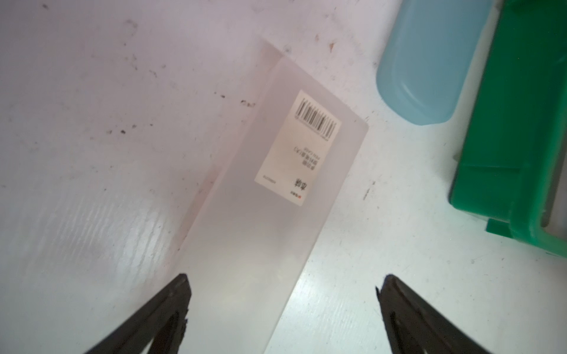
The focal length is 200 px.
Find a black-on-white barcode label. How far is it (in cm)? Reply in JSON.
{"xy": [302, 144], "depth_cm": 11.5}
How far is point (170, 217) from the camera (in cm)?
12.0
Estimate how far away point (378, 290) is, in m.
0.172
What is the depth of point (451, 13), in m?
0.157
